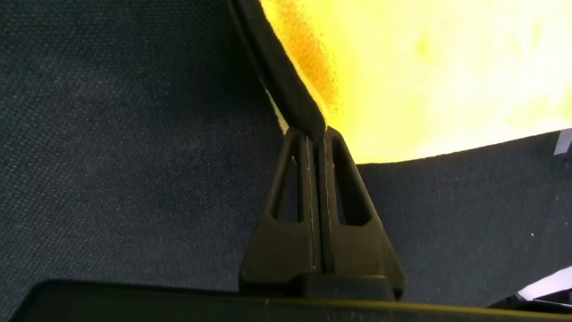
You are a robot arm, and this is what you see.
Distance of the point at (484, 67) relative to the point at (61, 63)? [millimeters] 231
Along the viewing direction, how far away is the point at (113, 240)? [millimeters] 139
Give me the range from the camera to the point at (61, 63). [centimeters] 10.8
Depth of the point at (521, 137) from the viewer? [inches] 8.8
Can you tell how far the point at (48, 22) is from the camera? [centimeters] 10.3
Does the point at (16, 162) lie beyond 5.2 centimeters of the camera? Yes.
